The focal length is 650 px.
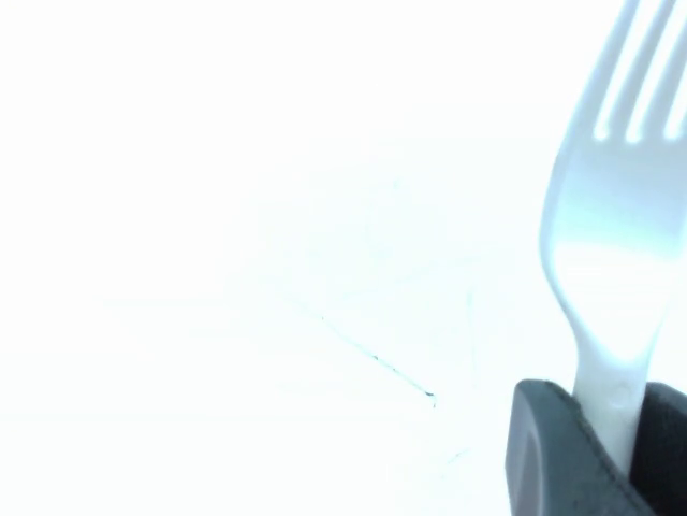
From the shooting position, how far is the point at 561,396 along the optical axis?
4.04 inches

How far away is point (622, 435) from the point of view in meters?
0.110

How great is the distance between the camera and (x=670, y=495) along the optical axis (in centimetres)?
9.7

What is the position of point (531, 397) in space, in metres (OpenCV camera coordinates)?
(0.030, 0.021, 0.103)

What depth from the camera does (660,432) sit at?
10.0cm

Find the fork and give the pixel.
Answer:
(617, 216)

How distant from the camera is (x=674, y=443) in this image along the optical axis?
0.096 meters

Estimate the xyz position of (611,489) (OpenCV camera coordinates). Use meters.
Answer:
(0.032, 0.026, 0.076)

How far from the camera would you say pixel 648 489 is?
0.337ft

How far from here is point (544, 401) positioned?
0.328 ft

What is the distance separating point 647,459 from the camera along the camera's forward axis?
10.4 cm
